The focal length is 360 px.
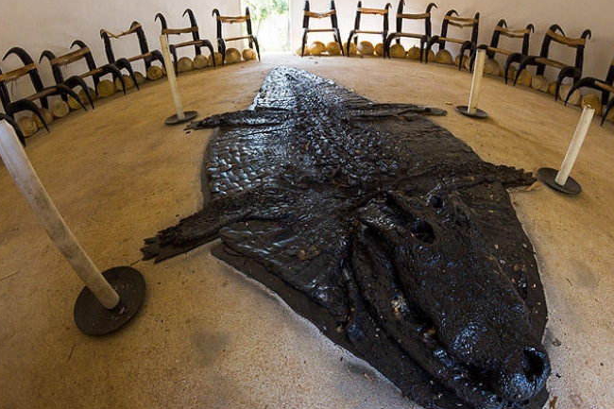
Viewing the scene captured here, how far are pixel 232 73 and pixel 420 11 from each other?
15.2 ft

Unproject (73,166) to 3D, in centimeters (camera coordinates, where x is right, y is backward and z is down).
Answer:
(-185, -303, -30)

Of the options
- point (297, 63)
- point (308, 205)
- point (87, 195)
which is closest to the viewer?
point (308, 205)

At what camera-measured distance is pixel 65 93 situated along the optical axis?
4357mm

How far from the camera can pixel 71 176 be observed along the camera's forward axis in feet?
9.51

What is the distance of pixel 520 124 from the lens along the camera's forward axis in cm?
349

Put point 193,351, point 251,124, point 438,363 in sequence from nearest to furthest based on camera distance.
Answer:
point 438,363 < point 193,351 < point 251,124

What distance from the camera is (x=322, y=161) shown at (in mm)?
2413

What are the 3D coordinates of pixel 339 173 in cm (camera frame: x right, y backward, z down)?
(21, -227, -19)

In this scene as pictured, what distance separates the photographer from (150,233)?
85.5 inches

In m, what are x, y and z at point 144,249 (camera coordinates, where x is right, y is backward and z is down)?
(-0.88, -2.03, 0.25)

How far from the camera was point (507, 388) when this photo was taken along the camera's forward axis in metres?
1.08

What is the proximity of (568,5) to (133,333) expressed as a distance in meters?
6.47

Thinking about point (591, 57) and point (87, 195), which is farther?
point (591, 57)

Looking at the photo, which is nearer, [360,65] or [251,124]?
[251,124]

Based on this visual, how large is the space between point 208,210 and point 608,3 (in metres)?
5.56

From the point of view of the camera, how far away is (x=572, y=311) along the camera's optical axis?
1.64 meters

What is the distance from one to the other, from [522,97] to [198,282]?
456cm

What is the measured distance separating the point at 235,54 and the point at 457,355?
642 centimetres

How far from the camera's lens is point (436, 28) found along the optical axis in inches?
294

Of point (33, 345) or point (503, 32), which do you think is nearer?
point (33, 345)

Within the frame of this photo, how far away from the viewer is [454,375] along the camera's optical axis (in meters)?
1.20

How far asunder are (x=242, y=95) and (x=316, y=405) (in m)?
3.57
